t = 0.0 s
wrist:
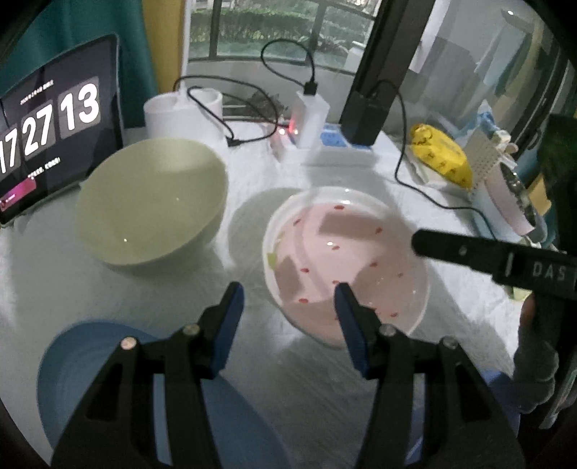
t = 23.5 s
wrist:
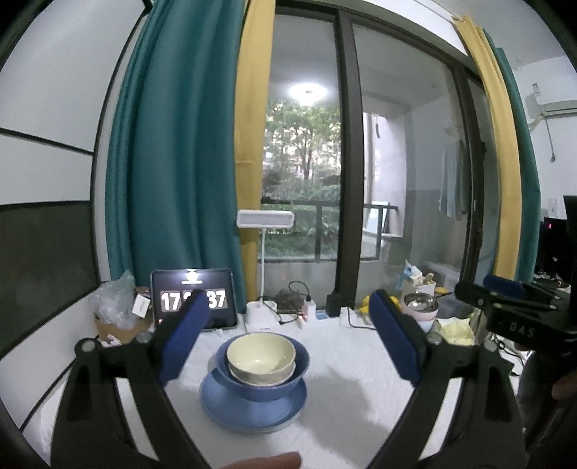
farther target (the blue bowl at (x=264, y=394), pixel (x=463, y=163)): pixel (x=463, y=163)
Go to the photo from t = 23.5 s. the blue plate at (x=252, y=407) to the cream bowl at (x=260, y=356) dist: 10.7 cm
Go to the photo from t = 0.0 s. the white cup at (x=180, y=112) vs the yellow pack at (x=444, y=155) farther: the yellow pack
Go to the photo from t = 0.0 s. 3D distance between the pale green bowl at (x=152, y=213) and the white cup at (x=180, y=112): 10.6 cm
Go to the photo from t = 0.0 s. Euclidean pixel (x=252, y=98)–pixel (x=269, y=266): 29.6 cm
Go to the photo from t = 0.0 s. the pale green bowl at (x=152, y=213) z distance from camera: 18.3 cm
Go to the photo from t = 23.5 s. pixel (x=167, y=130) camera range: 52.1 cm
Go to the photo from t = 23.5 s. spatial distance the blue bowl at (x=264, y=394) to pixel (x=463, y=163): 137.8 cm
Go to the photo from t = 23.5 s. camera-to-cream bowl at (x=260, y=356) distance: 37.8 cm
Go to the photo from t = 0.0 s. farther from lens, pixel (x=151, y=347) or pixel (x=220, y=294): pixel (x=220, y=294)
